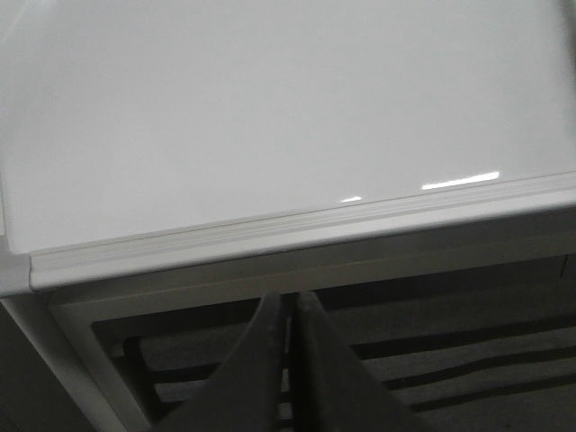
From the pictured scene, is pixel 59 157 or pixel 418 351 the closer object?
pixel 59 157

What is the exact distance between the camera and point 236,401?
0.067 m

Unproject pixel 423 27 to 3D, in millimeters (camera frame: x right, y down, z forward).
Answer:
(67, -84, 221)

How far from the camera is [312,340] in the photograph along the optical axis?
8.7cm

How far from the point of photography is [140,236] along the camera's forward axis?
0.231 meters

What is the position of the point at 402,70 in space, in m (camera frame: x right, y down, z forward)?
(0.057, -0.064, 0.223)

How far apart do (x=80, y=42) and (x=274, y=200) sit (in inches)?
5.10

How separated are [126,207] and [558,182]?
21.8 centimetres

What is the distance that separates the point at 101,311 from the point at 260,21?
0.180 metres

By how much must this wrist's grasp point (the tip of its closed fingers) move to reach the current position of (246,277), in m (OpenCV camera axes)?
(-0.023, 0.010, 0.126)

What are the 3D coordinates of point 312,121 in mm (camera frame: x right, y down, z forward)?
(12, -39, 228)

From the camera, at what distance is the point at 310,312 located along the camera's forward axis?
9.9 centimetres

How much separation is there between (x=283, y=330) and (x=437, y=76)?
0.173 metres

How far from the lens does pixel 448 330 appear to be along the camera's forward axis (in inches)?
13.21

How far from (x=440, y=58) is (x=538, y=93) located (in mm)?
50

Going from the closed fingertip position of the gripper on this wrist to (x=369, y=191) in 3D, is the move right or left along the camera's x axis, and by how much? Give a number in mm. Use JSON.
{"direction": "right", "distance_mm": 42}

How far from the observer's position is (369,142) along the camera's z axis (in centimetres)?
22.6

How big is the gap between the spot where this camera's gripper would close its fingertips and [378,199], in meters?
0.124

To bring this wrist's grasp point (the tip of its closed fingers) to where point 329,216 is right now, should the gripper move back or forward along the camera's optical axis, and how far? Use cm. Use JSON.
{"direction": "forward", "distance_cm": 11.1}

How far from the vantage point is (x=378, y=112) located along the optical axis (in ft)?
0.739

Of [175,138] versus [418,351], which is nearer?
[175,138]

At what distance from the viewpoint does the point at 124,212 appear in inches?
9.17

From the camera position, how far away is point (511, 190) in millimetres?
222

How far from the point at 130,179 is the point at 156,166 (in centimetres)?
1.5
